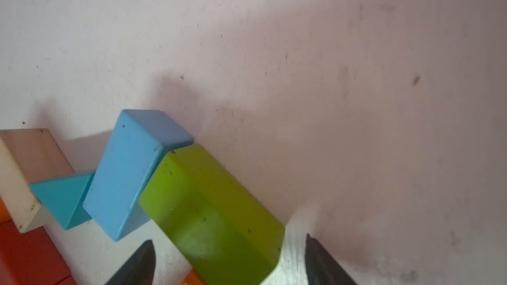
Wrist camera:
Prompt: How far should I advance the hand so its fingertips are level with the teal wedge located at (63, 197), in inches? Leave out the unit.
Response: 1.1

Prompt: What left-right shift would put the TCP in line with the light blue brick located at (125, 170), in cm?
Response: left 5.3

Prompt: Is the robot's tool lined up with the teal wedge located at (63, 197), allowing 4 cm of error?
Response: no

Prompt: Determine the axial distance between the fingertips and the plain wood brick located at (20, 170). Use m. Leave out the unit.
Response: 0.042

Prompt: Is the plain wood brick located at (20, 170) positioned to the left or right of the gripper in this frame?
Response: left

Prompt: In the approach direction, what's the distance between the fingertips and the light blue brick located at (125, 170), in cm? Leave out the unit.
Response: 2.2

